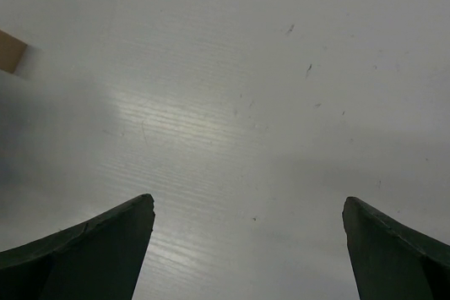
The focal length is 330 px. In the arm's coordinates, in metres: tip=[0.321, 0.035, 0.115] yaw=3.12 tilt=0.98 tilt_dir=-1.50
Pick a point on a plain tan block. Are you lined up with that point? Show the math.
Plain tan block: pixel (3, 50)
Going straight down, the gripper lands at: (271, 200)
Gap right in the image ≈ -0.223 m
Gap up in the image ≈ 0.122 m
Image right, in the arm's axes = (cos(yaw), sin(yaw)) = (cos(3.12), sin(3.12)) = (-1.000, 0.022)
Image up, in the arm's axes = (-sin(yaw), cos(yaw)) = (-0.022, -1.000)
Move = gap right × image right + gap up × image up = -0.223 × (-1.000, 0.022) + 0.122 × (-0.022, -1.000) = (0.220, -0.127) m
Goal = tip + move = (0.321, 0.035) + (0.220, -0.127) = (0.541, -0.092) m
Distance to move = √(0.220² + (-0.127)²) = 0.254 m
Lined up (within 0.02 m)? 0.254 ≥ 0.02, so no
